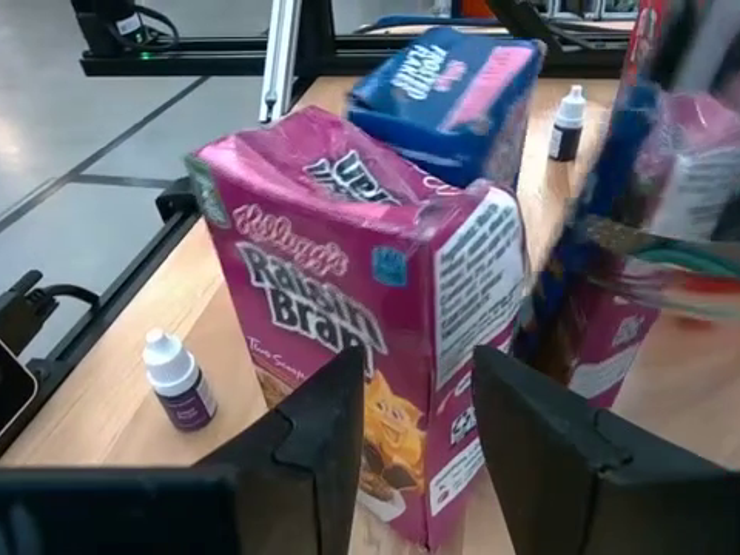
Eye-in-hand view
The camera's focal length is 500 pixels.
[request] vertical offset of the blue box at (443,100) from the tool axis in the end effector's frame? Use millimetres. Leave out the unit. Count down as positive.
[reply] -54
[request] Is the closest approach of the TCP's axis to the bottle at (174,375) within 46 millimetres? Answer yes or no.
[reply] No.
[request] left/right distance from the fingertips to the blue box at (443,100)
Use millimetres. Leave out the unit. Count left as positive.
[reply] -10
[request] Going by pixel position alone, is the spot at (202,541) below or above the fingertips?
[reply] Below.
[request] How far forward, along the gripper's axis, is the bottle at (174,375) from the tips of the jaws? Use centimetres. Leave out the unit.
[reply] 6.4
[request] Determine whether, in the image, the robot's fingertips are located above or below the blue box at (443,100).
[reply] Below.
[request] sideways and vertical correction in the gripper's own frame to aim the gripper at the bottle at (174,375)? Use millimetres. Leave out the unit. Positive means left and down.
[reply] [82, 42]
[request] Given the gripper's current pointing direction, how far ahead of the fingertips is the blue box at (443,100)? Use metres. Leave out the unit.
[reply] 0.050
